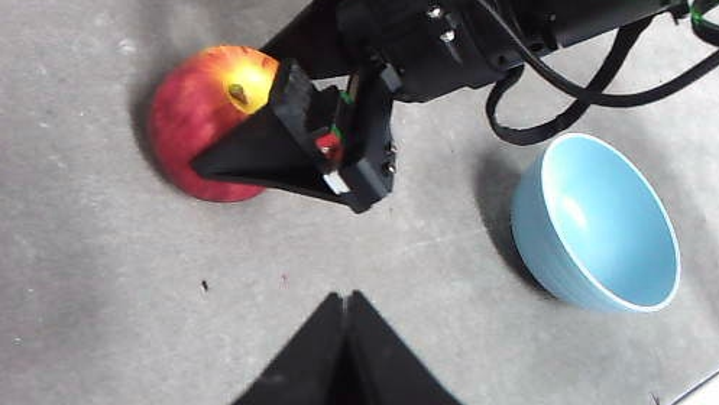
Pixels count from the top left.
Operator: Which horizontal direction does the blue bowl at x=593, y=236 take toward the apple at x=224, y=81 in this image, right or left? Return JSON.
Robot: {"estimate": "left"}
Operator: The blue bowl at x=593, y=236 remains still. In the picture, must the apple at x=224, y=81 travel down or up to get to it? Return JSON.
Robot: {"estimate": "down"}
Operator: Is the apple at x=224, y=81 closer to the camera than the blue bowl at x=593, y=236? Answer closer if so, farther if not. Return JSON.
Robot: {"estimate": "closer"}
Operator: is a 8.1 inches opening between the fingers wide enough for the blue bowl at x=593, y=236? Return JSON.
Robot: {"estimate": true}
